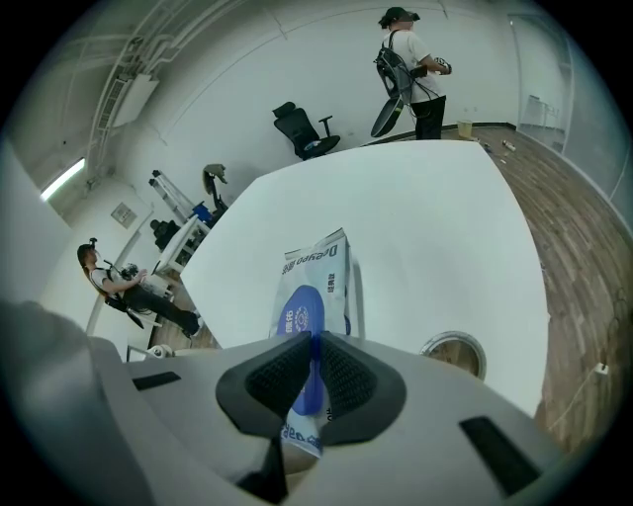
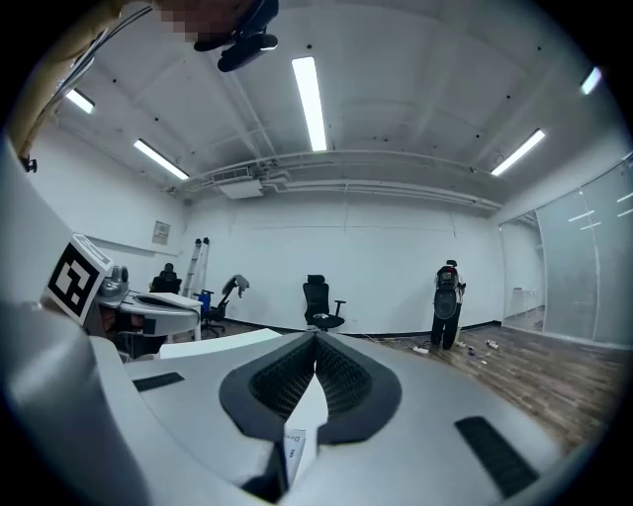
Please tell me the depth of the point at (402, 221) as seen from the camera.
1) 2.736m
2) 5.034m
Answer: 1
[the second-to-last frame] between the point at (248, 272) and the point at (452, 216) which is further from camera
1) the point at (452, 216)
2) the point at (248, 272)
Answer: 2
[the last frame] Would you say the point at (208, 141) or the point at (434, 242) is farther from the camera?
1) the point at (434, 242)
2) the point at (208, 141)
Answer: 1
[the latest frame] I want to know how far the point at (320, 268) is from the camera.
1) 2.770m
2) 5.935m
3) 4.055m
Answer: 1
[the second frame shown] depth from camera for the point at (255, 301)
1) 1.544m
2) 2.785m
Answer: 2
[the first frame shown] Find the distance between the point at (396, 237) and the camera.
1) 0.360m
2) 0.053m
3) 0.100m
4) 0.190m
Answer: 4
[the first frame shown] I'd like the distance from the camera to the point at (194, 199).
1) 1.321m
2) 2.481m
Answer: 2
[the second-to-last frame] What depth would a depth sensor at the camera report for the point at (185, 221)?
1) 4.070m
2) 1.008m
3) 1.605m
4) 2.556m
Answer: 4
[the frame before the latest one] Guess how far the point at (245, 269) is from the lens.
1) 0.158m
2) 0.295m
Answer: 2
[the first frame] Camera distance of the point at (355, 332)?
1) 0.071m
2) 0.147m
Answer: 2
